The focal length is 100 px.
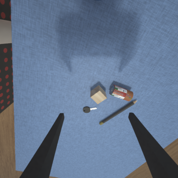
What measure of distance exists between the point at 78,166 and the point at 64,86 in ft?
1.391

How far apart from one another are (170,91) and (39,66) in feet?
1.068

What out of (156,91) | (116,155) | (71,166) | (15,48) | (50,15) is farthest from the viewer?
(71,166)

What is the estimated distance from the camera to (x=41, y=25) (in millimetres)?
178

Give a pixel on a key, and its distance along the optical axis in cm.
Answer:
(88, 109), 27.2 cm

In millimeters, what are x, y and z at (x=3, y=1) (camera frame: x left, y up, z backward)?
(414, 423, -461)

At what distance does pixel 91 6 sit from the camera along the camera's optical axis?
0.537 feet

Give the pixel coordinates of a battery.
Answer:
[121, 93]

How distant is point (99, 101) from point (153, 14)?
7.60 inches

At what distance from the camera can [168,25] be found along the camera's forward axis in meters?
0.174

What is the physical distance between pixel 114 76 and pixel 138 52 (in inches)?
2.67

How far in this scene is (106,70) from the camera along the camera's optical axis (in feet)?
0.714

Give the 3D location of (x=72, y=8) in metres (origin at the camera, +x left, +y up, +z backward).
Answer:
(0.028, 0.140, -0.165)

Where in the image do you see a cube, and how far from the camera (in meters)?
[98,94], 0.218 meters

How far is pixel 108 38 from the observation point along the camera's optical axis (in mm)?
187

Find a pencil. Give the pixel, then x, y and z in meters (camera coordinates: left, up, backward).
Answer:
[118, 112], at (-0.082, -0.066, -0.269)

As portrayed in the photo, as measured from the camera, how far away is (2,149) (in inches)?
58.56

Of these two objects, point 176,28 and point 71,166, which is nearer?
point 176,28

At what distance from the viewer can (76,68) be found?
0.712 ft

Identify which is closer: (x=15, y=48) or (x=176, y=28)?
(x=176, y=28)

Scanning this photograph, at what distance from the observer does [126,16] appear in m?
0.170
